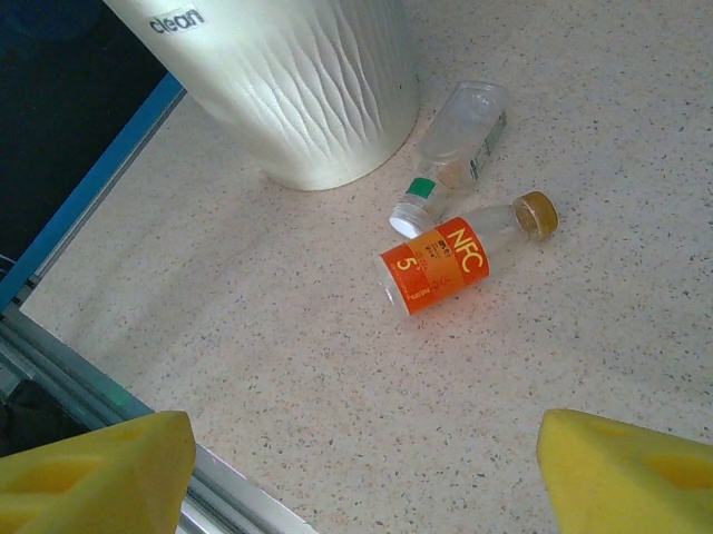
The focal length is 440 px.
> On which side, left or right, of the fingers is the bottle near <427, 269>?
Right
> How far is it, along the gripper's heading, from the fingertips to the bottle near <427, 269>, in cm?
24.4 cm
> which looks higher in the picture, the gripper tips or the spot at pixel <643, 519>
The gripper tips
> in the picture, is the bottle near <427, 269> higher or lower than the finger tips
Higher
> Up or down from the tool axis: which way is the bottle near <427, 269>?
Down
